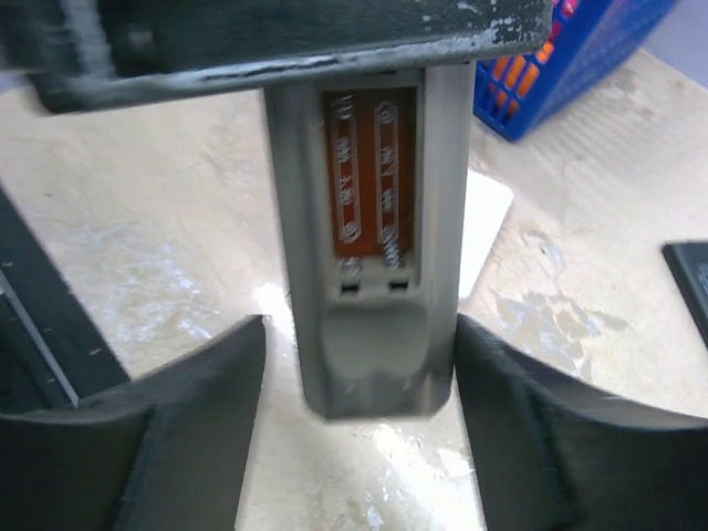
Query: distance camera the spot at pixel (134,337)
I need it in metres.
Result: 0.333
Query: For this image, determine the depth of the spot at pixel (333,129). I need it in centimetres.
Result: 10.2
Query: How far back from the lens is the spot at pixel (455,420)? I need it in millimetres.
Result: 325
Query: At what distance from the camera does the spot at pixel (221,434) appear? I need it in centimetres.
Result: 10.0
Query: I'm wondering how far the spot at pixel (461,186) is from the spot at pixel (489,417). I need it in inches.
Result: 2.3
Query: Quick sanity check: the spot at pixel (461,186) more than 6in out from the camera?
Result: Nope.
